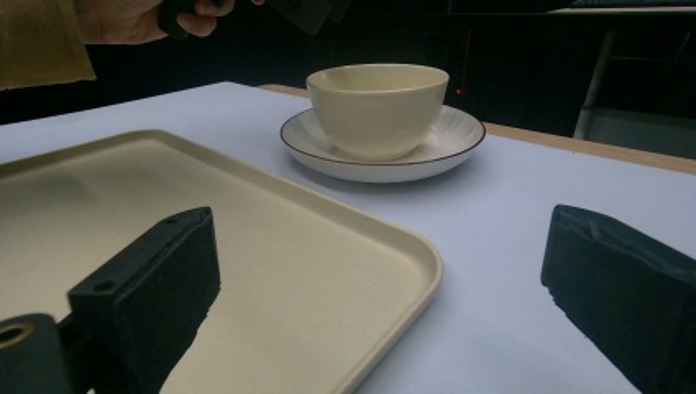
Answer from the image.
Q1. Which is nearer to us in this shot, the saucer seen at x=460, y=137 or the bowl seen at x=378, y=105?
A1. The bowl, I think.

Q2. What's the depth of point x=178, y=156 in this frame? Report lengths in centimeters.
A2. The depth is 34.8 centimeters.

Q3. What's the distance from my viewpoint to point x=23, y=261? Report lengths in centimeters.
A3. 21.1 centimeters or so.

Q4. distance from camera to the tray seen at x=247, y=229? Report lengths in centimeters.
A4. Looks like 23.5 centimeters.

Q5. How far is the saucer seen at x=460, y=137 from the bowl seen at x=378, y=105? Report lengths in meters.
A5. They're about 0.100 meters apart.

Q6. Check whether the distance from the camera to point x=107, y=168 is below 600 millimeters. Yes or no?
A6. Yes

